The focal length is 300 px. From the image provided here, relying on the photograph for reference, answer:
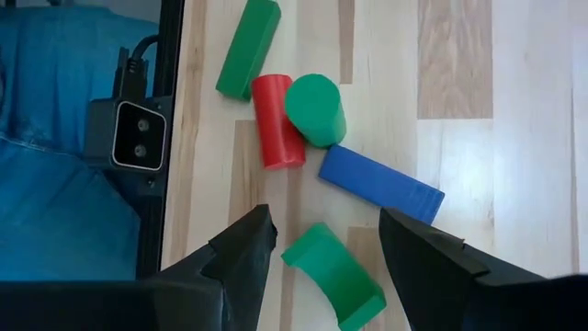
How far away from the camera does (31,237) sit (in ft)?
1.567

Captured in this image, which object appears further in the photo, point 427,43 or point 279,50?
point 279,50

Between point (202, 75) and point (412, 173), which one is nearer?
point (412, 173)

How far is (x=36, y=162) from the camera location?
19.24 inches

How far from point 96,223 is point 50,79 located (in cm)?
25.1

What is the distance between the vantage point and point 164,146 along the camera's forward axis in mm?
231

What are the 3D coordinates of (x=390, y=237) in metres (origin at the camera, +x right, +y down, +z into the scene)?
(0.028, 0.022, 0.093)

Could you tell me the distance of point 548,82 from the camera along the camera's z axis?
18.4cm

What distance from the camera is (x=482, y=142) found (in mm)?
188

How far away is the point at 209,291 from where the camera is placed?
0.051 m

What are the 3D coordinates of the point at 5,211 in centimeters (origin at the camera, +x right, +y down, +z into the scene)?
(-46.6, 7.0, 47.2)

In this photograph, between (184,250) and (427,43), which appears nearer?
(427,43)

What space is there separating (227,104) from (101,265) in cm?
45.2

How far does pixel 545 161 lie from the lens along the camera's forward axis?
18.0 cm

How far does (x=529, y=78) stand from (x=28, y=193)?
66.4cm

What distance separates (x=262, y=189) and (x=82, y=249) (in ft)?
1.511

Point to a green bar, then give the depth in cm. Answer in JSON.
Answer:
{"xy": [249, 48], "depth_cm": 21.6}

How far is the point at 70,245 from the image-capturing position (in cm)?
49.5
